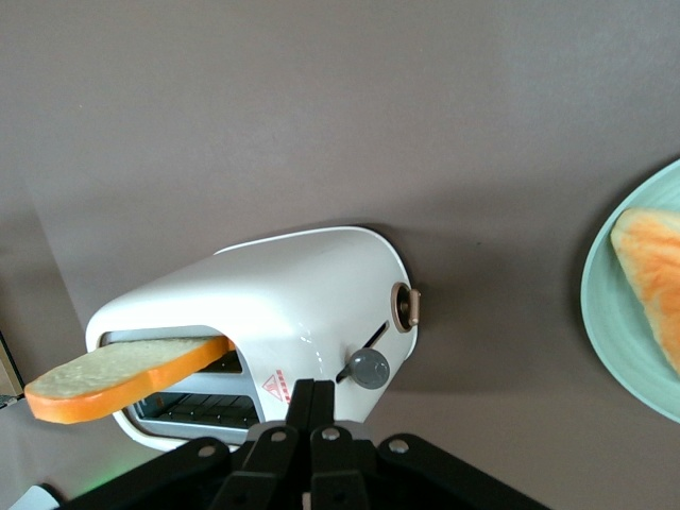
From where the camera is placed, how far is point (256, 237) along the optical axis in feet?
1.364

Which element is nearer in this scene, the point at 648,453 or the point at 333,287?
the point at 333,287

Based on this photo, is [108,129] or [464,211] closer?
[464,211]

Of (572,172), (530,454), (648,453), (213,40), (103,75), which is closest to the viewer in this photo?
(572,172)

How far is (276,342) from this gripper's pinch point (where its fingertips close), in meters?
0.073

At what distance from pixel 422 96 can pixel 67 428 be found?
2.669 ft

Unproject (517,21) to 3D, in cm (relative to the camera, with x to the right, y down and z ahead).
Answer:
(11.5, -15.5, 26.9)

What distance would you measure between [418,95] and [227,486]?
0.293 metres

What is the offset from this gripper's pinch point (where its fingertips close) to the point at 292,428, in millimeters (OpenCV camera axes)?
(-5, -4, -40)

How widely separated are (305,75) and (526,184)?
19.9 centimetres

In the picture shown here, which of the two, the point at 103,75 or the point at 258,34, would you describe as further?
the point at 103,75

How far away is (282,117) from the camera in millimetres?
366

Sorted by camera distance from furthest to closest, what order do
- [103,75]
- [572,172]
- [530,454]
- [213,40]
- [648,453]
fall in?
[103,75] → [213,40] → [530,454] → [648,453] → [572,172]

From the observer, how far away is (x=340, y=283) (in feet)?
0.845

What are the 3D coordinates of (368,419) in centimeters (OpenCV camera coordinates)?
(2.4, 16.7, 41.6)

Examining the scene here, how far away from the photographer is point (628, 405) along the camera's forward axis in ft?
0.995

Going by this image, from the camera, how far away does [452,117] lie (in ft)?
0.995

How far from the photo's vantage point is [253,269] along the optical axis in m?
0.263

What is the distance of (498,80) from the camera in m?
0.283

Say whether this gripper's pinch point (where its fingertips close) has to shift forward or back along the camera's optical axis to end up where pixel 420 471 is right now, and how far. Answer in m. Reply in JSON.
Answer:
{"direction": "back", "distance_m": 0.061}

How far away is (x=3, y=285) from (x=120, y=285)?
12.40 inches

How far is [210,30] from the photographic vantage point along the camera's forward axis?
1.226 feet

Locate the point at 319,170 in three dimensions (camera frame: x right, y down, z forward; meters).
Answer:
(-0.022, -0.076, 0.364)

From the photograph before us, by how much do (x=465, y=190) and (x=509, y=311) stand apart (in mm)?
102

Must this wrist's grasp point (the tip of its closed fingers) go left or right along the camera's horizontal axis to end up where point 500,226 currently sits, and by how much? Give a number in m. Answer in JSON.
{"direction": "right", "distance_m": 0.128}

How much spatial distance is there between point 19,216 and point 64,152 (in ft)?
0.555

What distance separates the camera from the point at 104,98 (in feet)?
1.505
